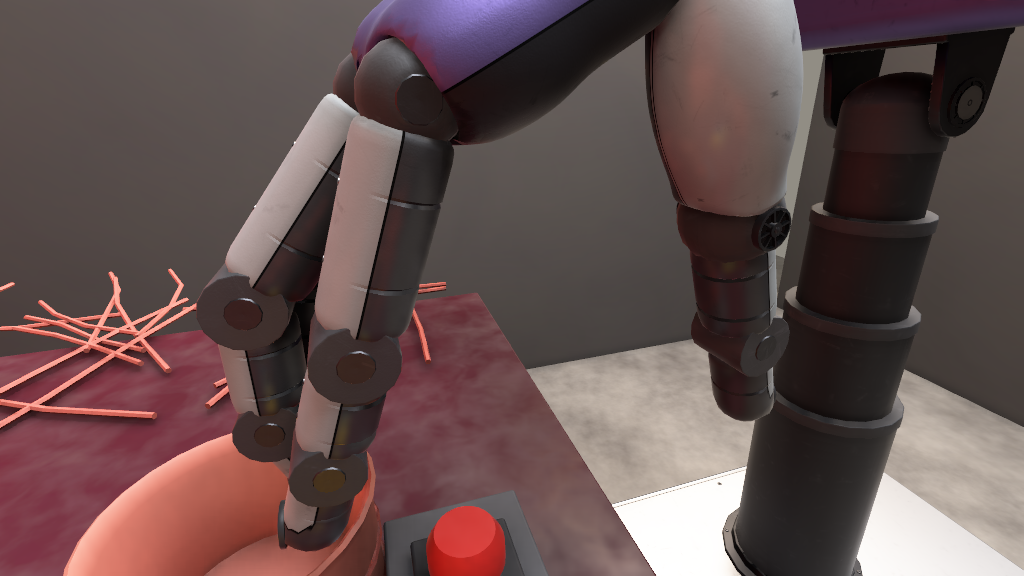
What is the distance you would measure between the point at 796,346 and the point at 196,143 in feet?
4.933

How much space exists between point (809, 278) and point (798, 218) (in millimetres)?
1863

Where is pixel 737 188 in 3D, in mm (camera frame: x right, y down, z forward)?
(75, -33, 159)

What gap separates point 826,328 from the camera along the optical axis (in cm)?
59.7

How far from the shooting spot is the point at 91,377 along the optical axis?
502mm

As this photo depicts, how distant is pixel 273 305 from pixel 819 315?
64.9 cm

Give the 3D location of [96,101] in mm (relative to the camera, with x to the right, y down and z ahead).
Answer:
(-1066, -478, 1232)

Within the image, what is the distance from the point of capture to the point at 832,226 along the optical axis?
575 mm

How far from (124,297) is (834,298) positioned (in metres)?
1.735

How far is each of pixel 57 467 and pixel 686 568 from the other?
83.0 centimetres

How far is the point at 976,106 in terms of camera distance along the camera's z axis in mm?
485

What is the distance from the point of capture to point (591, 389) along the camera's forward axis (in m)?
1.766

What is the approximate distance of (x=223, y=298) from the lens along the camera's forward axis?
6.21 inches

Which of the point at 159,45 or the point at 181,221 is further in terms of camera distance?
the point at 181,221

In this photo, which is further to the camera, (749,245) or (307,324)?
(307,324)

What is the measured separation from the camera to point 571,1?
0.391ft

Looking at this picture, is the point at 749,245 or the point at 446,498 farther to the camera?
the point at 446,498

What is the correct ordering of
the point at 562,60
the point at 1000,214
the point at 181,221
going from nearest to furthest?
the point at 562,60, the point at 181,221, the point at 1000,214

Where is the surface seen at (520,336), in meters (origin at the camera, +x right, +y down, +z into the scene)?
(0.033, 0.186, 1.845)

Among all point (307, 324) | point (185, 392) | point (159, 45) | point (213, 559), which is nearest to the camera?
point (307, 324)

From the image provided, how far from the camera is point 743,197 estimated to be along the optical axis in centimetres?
16.2

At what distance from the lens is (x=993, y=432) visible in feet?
4.889

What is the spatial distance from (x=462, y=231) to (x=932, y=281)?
1670 mm
